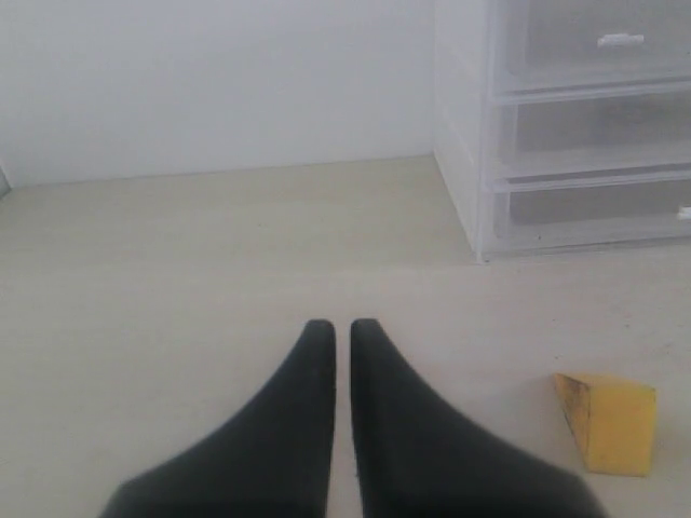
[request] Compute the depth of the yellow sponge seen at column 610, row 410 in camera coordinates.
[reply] 28.3 cm
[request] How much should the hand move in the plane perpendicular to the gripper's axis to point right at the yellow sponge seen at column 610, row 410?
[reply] 13.9 cm right, then 11.4 cm down
